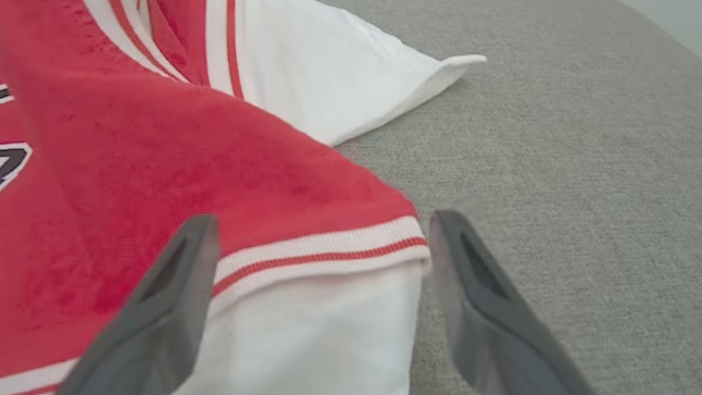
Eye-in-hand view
Prompt: Depth estimate for the spot at pixel (3, 218), please. (Unit: millimetres) Just the number.
Response: 170

Prompt: Kindly provide the distance between the spot at pixel (462, 138) and the spot at pixel (120, 150). (Unit: millimetres) Just the number.
Response: 138

Prompt: checking depth order, the spot at pixel (360, 102) or the spot at pixel (164, 160) nearer the camera?
Response: spot at pixel (164, 160)

Prompt: distance camera the spot at pixel (574, 51)
(Unit: millimetres) Just the number.
Response: 316

Prompt: Need depth of the spot at pixel (462, 138) from the camera. (Unit: millimetres) Just the number.
Response: 229

